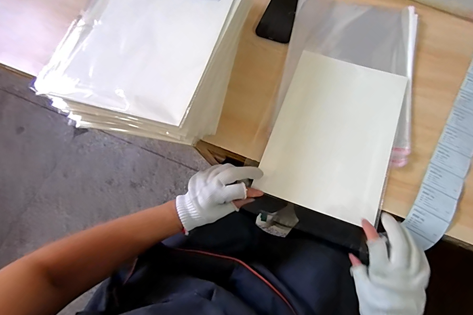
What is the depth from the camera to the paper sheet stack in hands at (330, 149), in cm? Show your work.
Edge pixels: (354, 64), (316, 212)
Physical span parallel to the image plane ≈ 27.4 cm
Apparent span = √((354 − 316)² + (212 − 64)²) = 153 px
Focal length ≈ 280 px
Distance = focal length × physical span ÷ apparent span = 280 × 27.4 ÷ 153 = 50.1 cm
